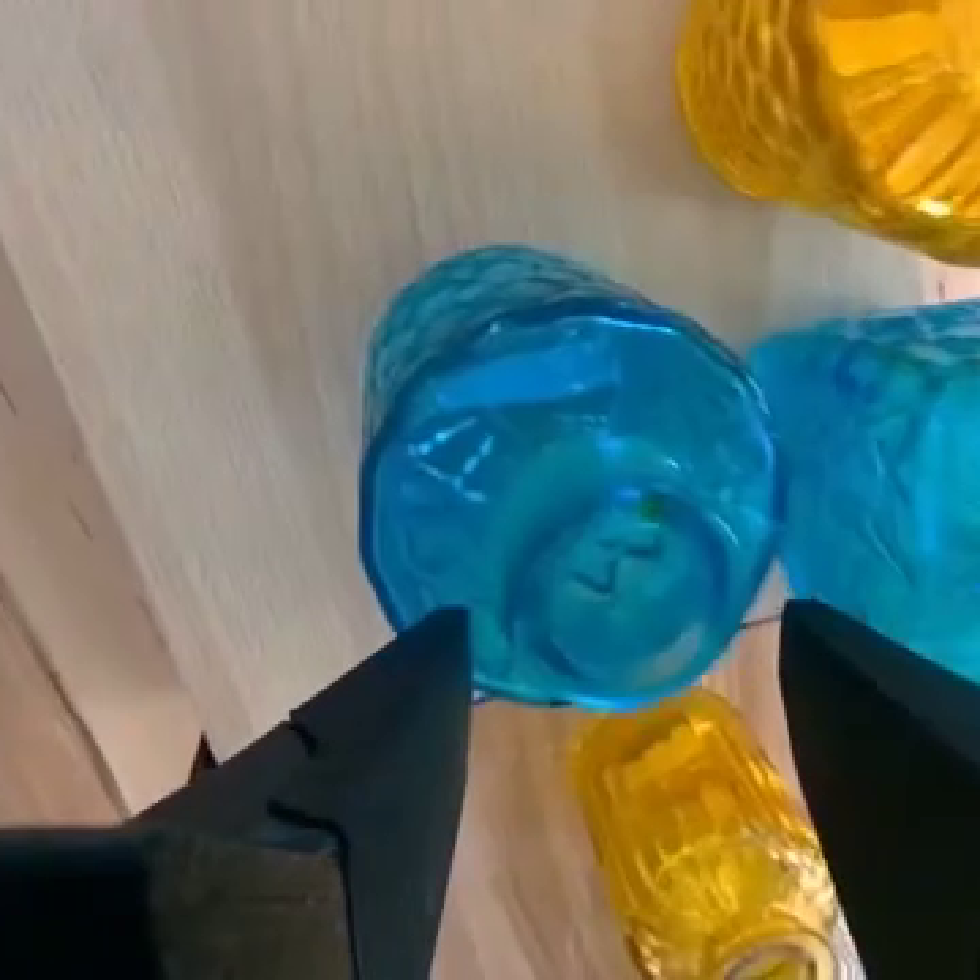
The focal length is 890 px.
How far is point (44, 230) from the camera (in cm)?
17.7
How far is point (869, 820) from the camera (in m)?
0.081
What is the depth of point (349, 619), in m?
0.218
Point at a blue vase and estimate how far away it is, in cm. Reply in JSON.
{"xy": [567, 480], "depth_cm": 11.3}
